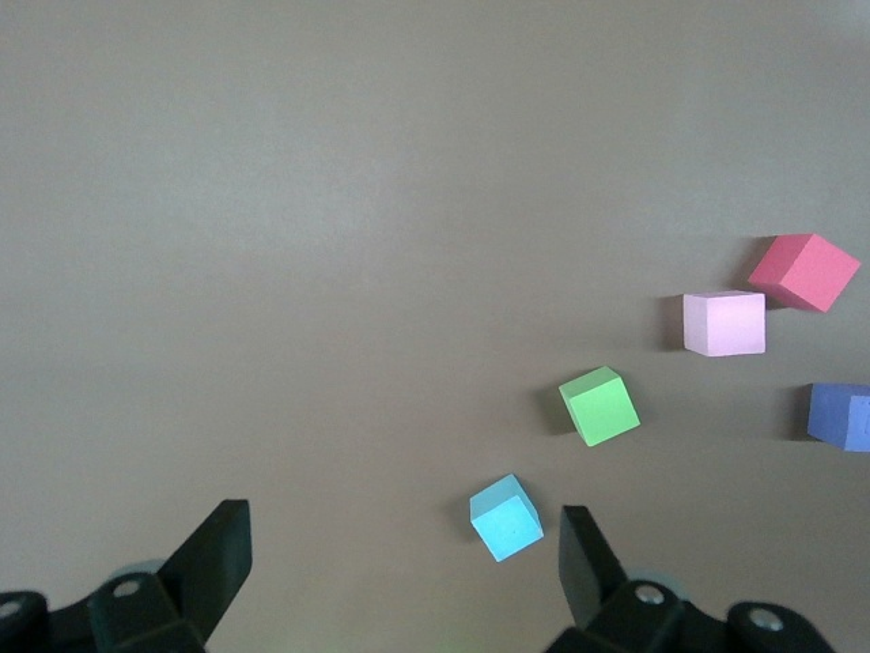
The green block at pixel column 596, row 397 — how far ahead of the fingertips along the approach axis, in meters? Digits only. 0.396
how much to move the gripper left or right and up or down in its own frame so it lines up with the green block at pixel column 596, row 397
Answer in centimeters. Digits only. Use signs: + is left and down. (-17.7, 4.3)
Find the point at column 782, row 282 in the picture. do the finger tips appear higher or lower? lower
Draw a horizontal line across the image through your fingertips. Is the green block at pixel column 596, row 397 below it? no
